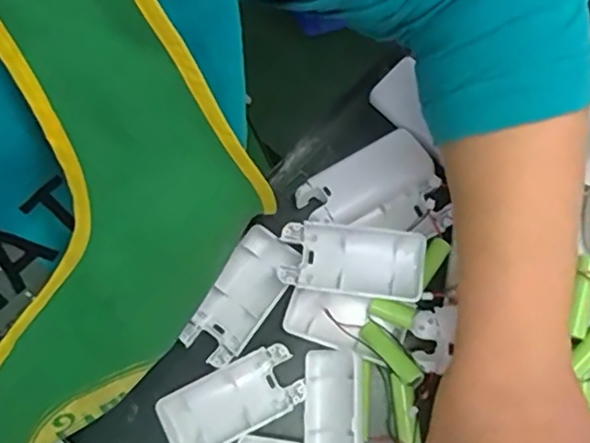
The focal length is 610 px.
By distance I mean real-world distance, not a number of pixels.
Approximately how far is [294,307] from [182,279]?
0.106 meters

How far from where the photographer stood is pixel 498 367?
0.292m

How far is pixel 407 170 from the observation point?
425 mm

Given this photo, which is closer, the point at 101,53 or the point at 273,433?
the point at 101,53

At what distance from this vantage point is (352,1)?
0.939ft

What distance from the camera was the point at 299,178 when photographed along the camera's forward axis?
44.8 centimetres

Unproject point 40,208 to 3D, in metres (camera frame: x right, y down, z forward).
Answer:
(-0.115, -0.006, 0.276)

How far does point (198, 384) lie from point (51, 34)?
263 millimetres

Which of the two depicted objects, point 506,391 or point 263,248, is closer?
point 506,391

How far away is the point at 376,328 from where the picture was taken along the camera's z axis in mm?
404

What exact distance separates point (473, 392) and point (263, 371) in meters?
0.160

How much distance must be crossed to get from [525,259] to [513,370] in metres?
0.054

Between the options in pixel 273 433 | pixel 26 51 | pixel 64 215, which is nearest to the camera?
pixel 26 51

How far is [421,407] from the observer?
397mm

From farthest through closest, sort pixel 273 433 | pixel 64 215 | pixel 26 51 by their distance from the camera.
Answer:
pixel 273 433 → pixel 64 215 → pixel 26 51

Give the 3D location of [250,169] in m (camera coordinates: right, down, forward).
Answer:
(-0.023, -0.026, 0.306)

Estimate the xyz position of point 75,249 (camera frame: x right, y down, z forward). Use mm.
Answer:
(-98, 12, 272)

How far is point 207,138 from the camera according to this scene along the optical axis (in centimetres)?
28.8

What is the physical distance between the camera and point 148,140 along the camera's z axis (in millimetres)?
274

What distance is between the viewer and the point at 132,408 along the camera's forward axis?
16.36 inches

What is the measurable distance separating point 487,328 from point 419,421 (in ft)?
0.426

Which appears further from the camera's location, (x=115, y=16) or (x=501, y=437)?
(x=501, y=437)

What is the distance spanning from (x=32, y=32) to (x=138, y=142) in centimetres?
6.7
